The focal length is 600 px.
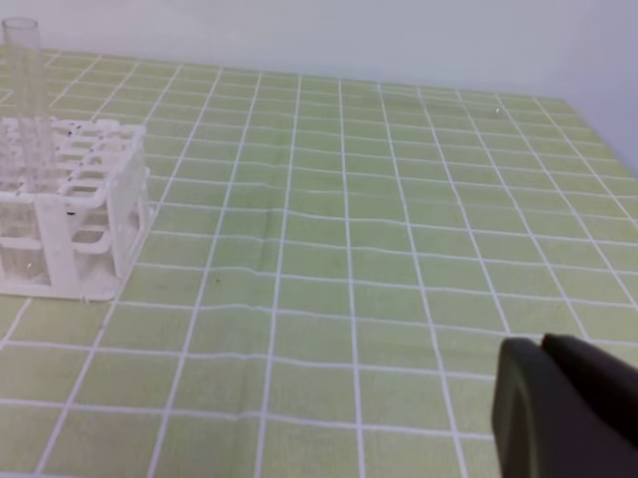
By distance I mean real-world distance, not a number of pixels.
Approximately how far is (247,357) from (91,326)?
89mm

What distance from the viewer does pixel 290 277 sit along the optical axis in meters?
0.390

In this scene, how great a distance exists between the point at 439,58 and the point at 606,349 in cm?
47.2

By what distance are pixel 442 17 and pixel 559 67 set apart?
157 millimetres

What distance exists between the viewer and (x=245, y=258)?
0.404 meters

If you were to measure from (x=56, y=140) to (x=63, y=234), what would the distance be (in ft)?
0.247

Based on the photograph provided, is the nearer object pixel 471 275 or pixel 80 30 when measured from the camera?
pixel 471 275

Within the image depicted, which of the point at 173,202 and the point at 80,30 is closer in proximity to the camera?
the point at 173,202

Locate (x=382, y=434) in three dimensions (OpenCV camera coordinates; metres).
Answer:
(0.035, 0.086, 0.292)

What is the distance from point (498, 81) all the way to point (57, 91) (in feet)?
1.654

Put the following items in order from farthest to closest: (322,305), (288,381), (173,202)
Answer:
(173,202) > (322,305) > (288,381)

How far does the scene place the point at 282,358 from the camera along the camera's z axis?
327 mm

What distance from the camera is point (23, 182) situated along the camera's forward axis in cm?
32.9

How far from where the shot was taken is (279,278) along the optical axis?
0.388 metres

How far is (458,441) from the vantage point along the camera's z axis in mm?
292

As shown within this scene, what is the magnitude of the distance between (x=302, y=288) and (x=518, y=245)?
176 millimetres

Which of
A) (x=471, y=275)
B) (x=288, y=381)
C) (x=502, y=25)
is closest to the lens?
(x=288, y=381)

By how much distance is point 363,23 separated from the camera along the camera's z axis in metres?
0.710

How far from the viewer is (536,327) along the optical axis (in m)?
0.372

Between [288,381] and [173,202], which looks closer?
[288,381]

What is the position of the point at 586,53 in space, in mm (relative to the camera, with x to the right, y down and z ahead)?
(329, -240, 723)

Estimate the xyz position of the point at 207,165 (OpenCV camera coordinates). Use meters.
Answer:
(-0.085, -0.076, 0.510)

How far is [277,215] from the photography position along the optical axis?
0.454 meters
